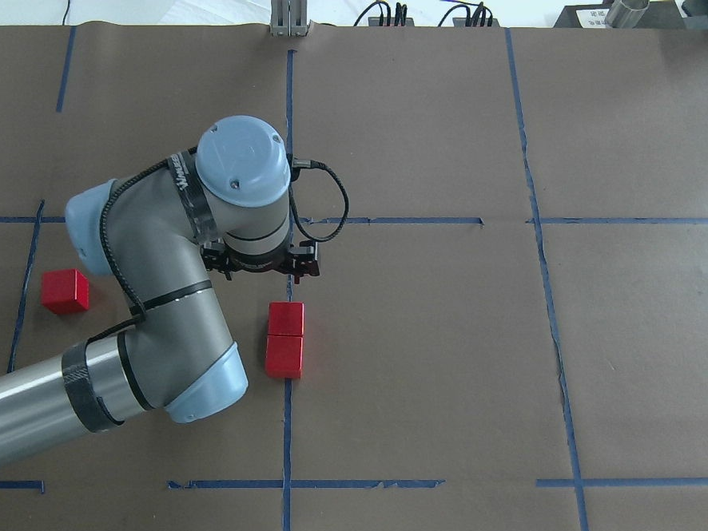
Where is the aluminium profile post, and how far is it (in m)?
(288, 17), 0.993 m
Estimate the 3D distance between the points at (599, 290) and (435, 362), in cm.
28.5
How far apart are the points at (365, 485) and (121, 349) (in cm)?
43.2
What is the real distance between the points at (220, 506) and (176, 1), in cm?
102.6
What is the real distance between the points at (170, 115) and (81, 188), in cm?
19.9
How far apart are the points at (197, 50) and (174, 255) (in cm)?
68.7
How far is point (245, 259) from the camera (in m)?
0.610
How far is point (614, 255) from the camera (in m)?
0.882
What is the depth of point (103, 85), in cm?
98.3
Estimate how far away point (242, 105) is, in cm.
97.8
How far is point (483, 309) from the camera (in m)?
0.851
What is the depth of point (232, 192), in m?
0.461
